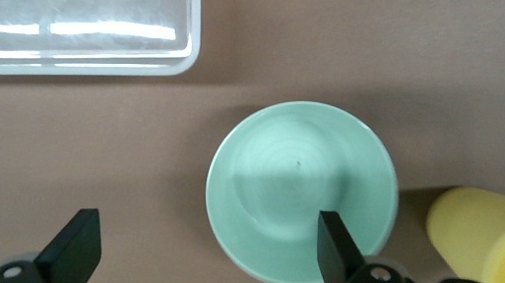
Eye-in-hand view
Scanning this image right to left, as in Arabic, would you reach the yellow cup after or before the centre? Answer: before
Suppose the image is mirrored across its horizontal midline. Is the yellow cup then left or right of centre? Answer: right
